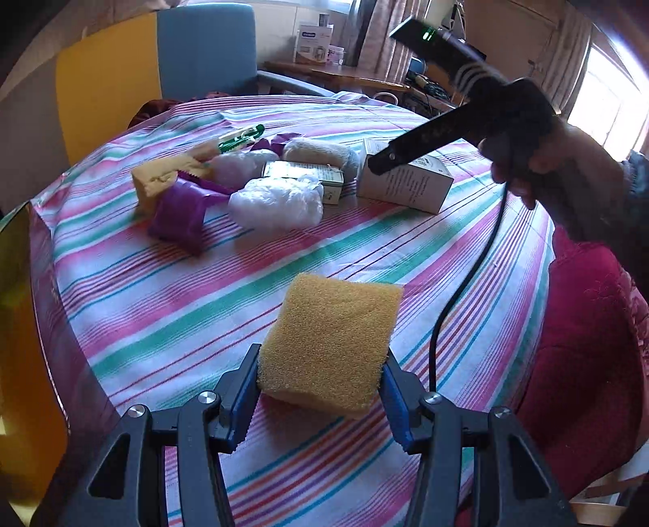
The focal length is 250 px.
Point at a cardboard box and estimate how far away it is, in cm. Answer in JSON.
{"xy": [420, 183], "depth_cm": 22.5}
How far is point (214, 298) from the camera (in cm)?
15.5
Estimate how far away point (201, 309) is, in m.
0.15
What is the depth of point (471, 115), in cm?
10.6
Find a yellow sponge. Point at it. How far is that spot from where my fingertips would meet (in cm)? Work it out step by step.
Where the fingertips would meet: at (318, 347), depth ≈ 13.1 cm
Yellow sponge: at (323, 354), depth ≈ 10.4 cm
Ahead = object depth - fingertip depth = 10.4 - 13.1 = -2.7 cm
Right of the fingertips ≈ 0.2 cm
Down from the fingertips ≈ -0.4 cm
Total distance = sqrt(ahead^2 + right^2 + down^2) = sqrt((-2.7)^2 + 0.2^2 + (-0.4)^2) = 2.7 cm
